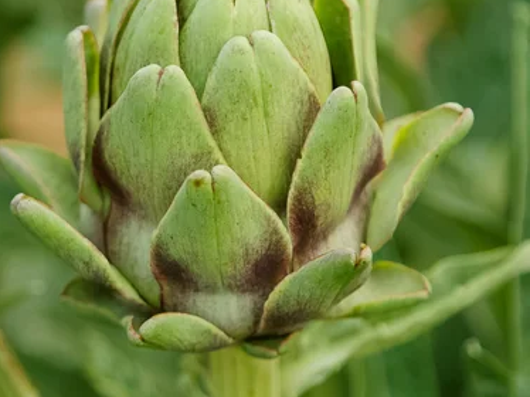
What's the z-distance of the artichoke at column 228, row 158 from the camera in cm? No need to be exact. 37 centimetres
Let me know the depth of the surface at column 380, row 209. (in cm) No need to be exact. 39 centimetres
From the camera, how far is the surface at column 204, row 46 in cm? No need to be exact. 37 centimetres
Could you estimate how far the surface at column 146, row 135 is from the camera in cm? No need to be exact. 37 centimetres
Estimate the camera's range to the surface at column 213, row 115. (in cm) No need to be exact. 37 centimetres
